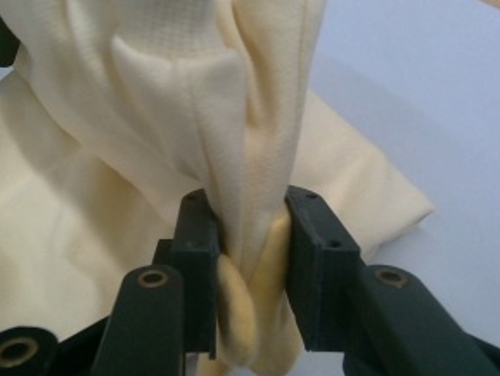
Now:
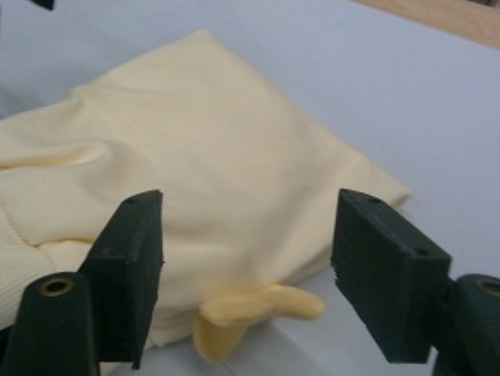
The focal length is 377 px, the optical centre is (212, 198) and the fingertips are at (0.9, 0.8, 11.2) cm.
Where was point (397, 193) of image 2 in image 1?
[417, 205]
